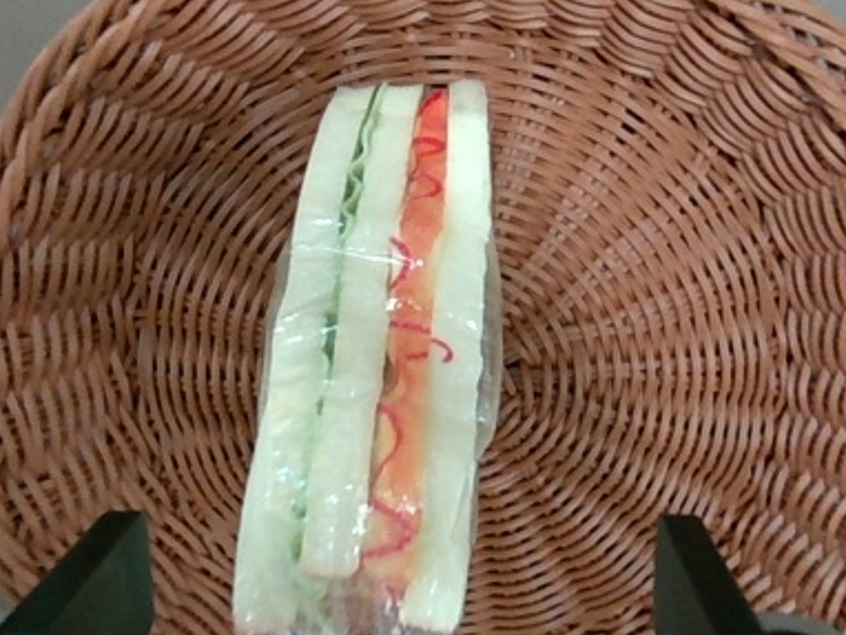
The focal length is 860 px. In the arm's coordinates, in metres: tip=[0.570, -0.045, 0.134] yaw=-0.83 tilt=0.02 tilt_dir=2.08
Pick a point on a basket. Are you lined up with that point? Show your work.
Basket: at (740, 313)
Where the gripper would land: (417, 483)
Offset right in the picture ~ 0.097 m
Offset up in the picture ~ 0.013 m
Picture right, in the arm's axes = (cos(yaw), sin(yaw)) = (cos(-0.83), sin(-0.83)) = (0.675, -0.738)
Picture up, in the arm's axes = (-sin(yaw), cos(yaw)) = (0.738, 0.675)
Move = offset right * picture right + offset up * picture up = 0.097 * (0.675, -0.738) + 0.013 * (0.738, 0.675) = (0.075, -0.063) m
New position = tip + move = (0.570, -0.045) + (0.075, -0.063) = (0.645, -0.108) m
Distance to move = sqrt(0.075**2 + (-0.063)**2) = 0.098 m
Lined up (within 0.02 m)? 0.098 >= 0.02, so no
